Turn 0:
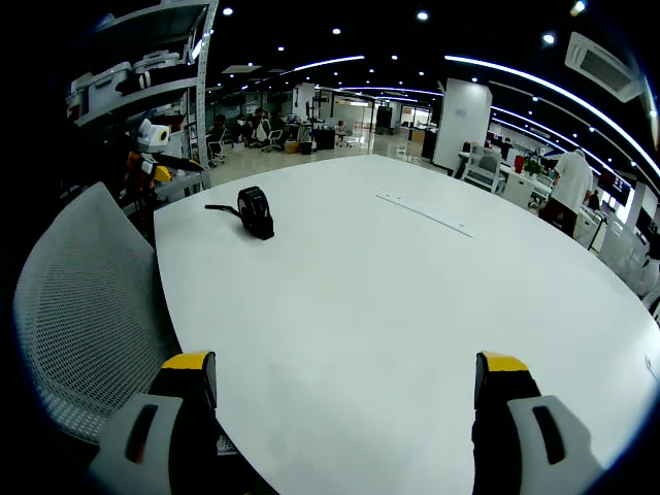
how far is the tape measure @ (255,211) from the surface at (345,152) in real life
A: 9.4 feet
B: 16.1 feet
B
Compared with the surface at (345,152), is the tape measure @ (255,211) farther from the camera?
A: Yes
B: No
B
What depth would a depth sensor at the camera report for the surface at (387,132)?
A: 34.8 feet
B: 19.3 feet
B
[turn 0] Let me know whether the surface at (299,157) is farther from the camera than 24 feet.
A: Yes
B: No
B
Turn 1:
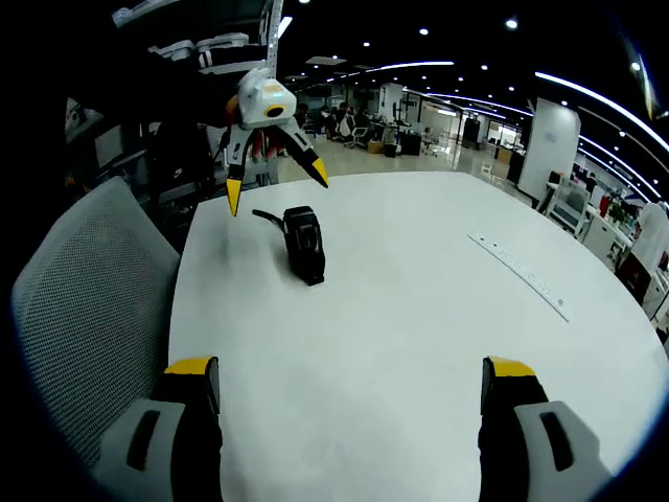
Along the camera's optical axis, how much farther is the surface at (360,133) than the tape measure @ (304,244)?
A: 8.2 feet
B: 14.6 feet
B
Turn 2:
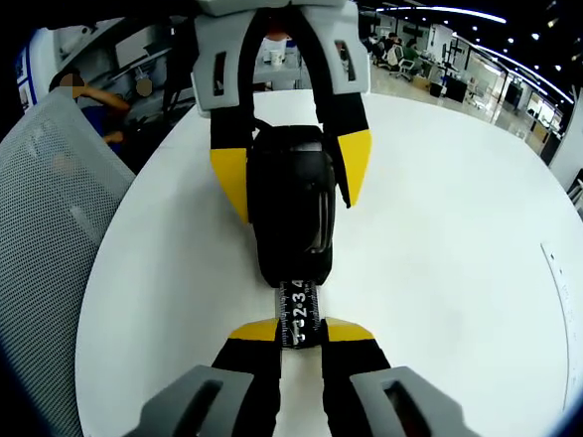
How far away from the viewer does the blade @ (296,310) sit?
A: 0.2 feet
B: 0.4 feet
B
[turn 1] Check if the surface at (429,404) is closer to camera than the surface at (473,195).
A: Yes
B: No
A
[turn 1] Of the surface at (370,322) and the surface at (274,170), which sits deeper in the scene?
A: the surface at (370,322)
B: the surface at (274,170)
B
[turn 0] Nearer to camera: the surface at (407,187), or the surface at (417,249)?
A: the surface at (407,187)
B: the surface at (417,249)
B
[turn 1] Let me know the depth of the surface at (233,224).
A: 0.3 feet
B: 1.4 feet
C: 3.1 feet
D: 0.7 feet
B
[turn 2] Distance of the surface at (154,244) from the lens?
0.5 feet.
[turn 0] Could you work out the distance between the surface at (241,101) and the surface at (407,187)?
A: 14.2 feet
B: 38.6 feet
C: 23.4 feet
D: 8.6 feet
C
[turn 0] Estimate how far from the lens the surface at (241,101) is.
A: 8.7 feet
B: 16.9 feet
B
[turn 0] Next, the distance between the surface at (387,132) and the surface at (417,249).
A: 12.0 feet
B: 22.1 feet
B
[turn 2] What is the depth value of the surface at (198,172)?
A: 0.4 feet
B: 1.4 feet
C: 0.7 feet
C
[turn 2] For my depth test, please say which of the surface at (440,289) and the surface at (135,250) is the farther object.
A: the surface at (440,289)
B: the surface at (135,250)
B
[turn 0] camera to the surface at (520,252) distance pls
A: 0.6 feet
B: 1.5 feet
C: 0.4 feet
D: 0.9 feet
B
